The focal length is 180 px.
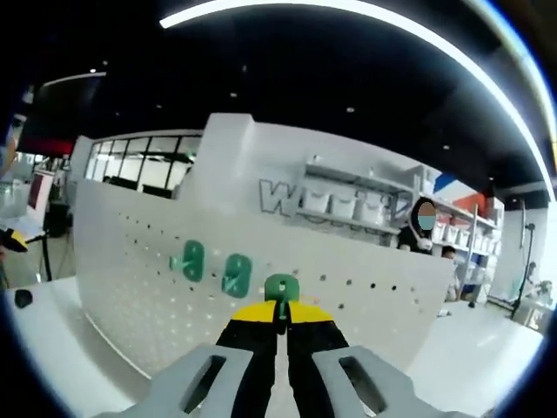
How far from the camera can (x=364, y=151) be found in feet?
8.233

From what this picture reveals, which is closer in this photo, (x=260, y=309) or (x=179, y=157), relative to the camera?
(x=260, y=309)

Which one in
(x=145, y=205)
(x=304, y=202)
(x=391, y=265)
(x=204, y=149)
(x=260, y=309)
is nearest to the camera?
(x=260, y=309)

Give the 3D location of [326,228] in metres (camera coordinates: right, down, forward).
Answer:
(0.609, 0.184, 2.421)

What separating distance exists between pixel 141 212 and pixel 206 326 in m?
0.161

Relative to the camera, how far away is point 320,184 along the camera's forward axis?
2537mm

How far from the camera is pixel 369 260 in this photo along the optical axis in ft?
0.506

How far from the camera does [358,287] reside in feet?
0.507

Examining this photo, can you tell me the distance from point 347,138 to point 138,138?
16.036 feet

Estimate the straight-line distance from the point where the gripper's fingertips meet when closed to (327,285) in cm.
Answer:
4.5

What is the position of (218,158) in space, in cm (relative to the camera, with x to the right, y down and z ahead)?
(-91.7, -83.6, 252.0)

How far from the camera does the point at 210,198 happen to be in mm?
2500

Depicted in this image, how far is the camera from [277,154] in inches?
103.99

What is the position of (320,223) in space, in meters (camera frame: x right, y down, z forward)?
(0.526, 0.113, 2.430)

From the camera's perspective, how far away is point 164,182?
3.306 meters

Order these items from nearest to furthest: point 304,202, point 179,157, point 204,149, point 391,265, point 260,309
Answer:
1. point 260,309
2. point 391,265
3. point 304,202
4. point 204,149
5. point 179,157

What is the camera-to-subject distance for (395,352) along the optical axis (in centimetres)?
14.5

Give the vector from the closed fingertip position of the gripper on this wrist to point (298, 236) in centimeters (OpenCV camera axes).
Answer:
(0.4, -3.6, 3.5)

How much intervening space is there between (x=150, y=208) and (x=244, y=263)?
13.7cm

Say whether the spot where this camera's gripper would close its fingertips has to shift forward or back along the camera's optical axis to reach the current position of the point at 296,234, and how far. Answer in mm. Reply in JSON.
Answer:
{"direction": "forward", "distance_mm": 35}

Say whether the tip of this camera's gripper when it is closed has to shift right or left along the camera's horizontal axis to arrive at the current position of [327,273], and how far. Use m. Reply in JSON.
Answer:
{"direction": "right", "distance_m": 0.031}

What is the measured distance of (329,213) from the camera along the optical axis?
2.066m

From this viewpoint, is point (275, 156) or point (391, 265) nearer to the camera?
point (391, 265)

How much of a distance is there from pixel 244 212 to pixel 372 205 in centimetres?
173.0

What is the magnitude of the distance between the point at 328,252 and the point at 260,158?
2.678m

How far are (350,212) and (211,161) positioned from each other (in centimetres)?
203.5
